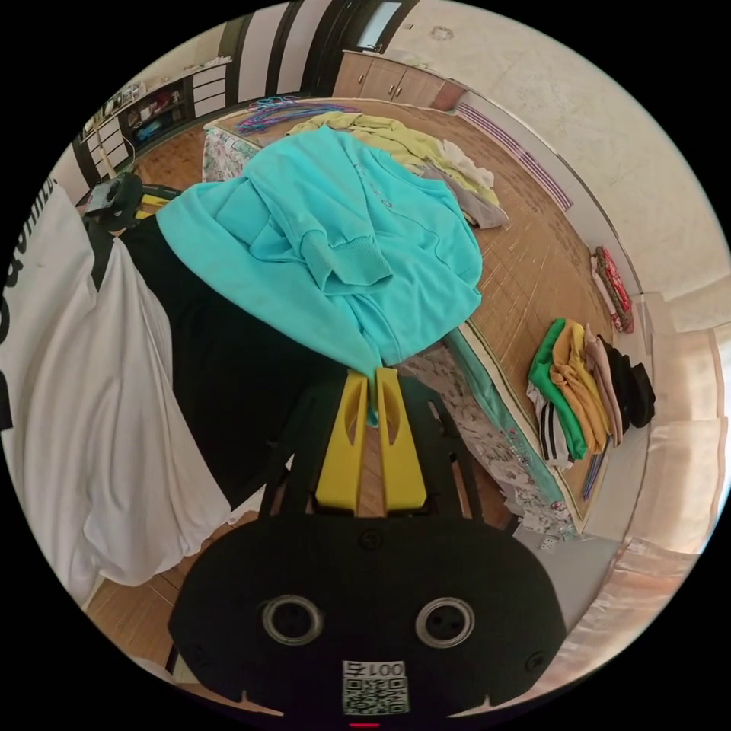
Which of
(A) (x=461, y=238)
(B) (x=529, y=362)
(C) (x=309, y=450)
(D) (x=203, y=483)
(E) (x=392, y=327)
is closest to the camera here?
(C) (x=309, y=450)

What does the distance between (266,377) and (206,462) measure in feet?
0.339

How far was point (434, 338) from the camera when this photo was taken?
14.59 inches

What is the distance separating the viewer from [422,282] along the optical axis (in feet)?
1.079

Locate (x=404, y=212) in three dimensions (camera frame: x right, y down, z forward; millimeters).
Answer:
(74, -311, 348)

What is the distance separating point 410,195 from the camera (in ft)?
1.201

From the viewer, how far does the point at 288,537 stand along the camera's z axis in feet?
0.142

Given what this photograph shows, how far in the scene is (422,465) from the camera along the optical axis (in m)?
0.068

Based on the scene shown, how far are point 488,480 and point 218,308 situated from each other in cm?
140.5

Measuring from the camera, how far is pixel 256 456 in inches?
7.33

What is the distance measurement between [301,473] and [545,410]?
0.601 meters

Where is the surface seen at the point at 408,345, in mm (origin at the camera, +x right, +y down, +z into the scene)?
(66, -42, 337)

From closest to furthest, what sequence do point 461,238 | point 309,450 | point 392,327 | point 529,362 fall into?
point 309,450 < point 392,327 < point 461,238 < point 529,362

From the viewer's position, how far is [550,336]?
19.45 inches

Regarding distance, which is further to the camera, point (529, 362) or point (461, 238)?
point (529, 362)

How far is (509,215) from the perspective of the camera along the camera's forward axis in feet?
1.991

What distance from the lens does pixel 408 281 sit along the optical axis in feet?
1.012

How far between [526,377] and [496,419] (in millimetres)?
135

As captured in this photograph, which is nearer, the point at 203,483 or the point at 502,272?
the point at 203,483

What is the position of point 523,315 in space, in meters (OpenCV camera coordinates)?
(0.436, -0.156, 0.488)

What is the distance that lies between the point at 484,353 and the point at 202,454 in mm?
494

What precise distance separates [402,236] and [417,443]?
37.4 centimetres
